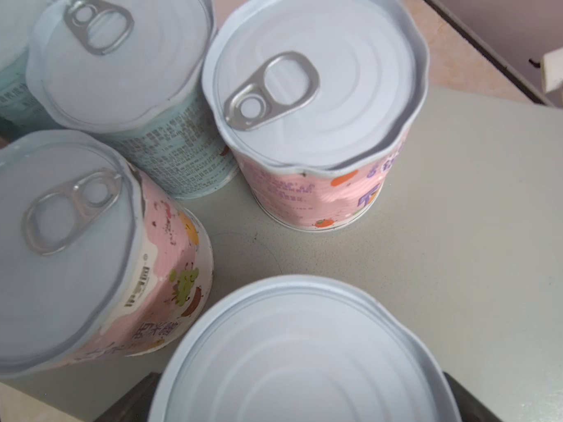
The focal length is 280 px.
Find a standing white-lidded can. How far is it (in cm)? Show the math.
Position in the image: (305, 362)
Endpoints: (160, 383), (447, 383)
Size in the image = 447 - 160 = 287 px
Real size ≈ 7.4 cm
Depth = focal length * real size / size in the image = 280 * 7.4 / 287 = 7.2 cm
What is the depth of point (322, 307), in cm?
7.7
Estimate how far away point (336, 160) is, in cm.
8.4
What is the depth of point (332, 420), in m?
0.069
